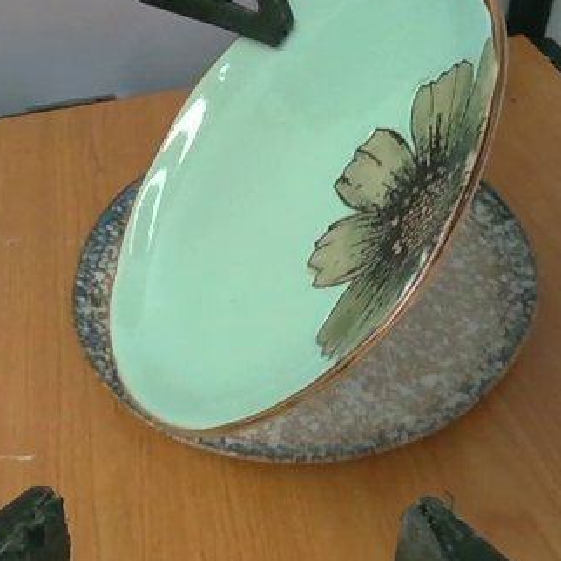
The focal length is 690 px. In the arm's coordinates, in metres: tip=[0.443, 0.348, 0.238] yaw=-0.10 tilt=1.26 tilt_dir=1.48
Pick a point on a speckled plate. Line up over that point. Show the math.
Speckled plate: at (460, 335)
Where the gripper would land: below the image
Gap right in the image ≈ 0.111 m
Gap up in the image ≈ 0.201 m
Image right, in the arm's axes = (cos(yaw), sin(yaw)) = (cos(-0.10), sin(-0.10)) = (0.995, -0.100)
Image up, in the arm's axes = (-sin(yaw), cos(yaw)) = (0.100, 0.995)
Move = gap right × image right + gap up × image up = 0.111 × (0.995, -0.100) + 0.201 × (0.100, 0.995) = (0.131, 0.189) m
Goal = tip + move = (0.443, 0.348) + (0.131, 0.189) = (0.574, 0.537) m
Length of the move = √(0.131² + 0.189²) = 0.230 m
Already lined up (within 0.02 m)? 0.230 ≥ 0.02, so no
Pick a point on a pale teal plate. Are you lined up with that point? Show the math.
Pale teal plate: at (309, 185)
Where the gripper would land: below the image
Gap right in the image ≈ 0.023 m
Gap up in the image ≈ 0.166 m
Image right, in the arm's axes = (cos(yaw), sin(yaw)) = (cos(-0.10), sin(-0.10)) = (0.995, -0.100)
Image up, in the arm's axes = (-sin(yaw), cos(yaw)) = (0.100, 0.995)
Move = gap right × image right + gap up × image up = 0.023 × (0.995, -0.100) + 0.166 × (0.100, 0.995) = (0.039, 0.163) m
Goal = tip + move = (0.443, 0.348) + (0.039, 0.163) = (0.482, 0.511) m
Length of the move = √(0.039² + 0.163²) = 0.168 m
Lined up (within 0.02 m)? 0.168 ≥ 0.02, so no
